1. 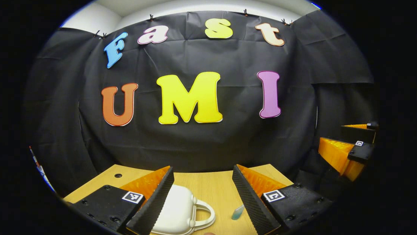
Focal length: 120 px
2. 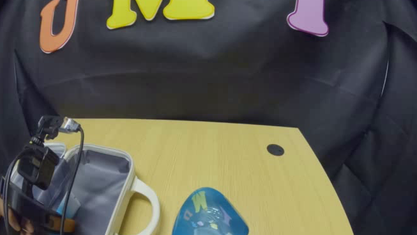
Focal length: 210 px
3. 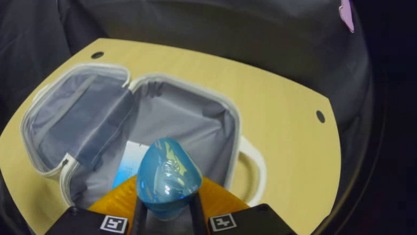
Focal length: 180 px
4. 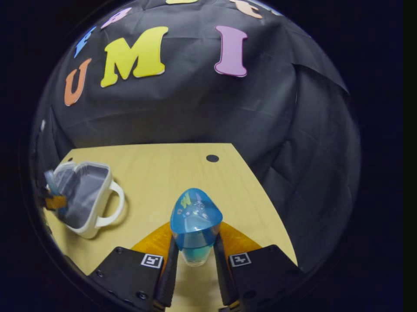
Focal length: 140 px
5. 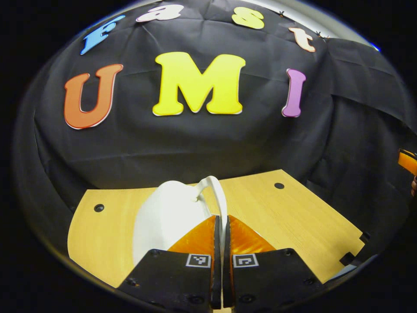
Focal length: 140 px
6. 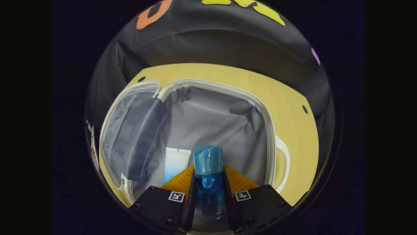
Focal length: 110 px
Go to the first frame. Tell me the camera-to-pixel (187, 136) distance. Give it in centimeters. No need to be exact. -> 60 cm
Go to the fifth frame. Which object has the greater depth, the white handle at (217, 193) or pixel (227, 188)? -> pixel (227, 188)
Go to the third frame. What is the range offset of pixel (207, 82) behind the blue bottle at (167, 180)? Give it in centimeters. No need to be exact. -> 34 cm
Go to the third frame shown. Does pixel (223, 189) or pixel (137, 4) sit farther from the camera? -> pixel (137, 4)
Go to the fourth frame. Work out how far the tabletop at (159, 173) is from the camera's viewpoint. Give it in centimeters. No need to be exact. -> 45 cm
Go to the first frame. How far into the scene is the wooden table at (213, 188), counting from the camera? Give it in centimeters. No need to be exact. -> 47 cm
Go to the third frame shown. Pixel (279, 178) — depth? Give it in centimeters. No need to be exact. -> 30 cm
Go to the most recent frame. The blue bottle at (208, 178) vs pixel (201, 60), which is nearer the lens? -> the blue bottle at (208, 178)
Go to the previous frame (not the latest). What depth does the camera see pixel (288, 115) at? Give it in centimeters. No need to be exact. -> 58 cm
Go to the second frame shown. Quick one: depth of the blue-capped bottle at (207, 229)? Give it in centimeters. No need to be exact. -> 8 cm
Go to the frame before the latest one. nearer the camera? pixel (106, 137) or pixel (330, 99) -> pixel (106, 137)
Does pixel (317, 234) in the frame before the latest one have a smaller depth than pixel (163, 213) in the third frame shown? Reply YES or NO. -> NO
